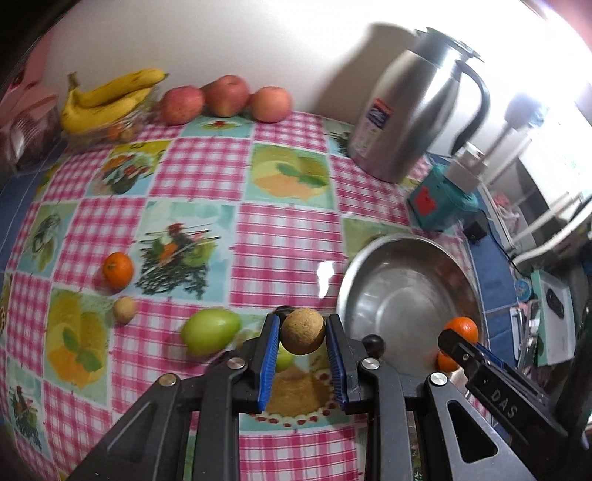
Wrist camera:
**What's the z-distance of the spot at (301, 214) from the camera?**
roughly 27.0 cm

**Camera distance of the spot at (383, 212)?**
roughly 30.9 cm

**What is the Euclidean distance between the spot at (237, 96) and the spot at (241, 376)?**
roughly 39.3 cm

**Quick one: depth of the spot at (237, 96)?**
roughly 29.4 cm

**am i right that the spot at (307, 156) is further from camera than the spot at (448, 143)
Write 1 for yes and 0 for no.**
0

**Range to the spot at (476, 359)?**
roughly 10.4 cm

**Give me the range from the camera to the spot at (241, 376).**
roughly 7.2 cm

